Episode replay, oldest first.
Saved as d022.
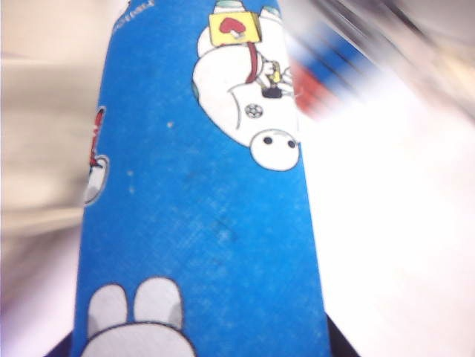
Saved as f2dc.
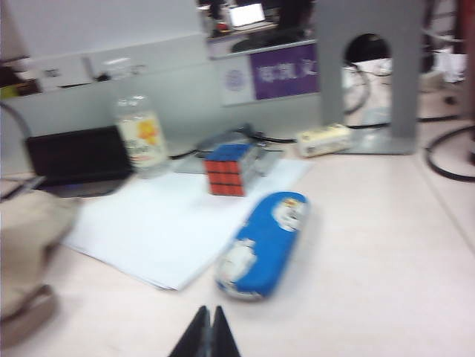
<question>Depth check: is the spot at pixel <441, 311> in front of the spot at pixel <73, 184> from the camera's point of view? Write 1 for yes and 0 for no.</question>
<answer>1</answer>
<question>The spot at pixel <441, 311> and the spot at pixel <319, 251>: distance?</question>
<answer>0.116 meters.</answer>
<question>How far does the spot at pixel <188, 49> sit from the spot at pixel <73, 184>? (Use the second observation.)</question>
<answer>0.359 meters.</answer>
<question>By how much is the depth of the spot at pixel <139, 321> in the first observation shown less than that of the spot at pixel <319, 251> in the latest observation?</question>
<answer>0.265 meters.</answer>
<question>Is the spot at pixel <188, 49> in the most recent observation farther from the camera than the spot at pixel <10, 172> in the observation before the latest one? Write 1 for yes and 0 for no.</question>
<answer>1</answer>
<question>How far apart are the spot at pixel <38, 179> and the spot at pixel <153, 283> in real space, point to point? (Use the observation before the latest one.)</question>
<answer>0.298 meters.</answer>
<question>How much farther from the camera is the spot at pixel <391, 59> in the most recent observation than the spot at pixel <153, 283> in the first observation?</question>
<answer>0.407 meters.</answer>
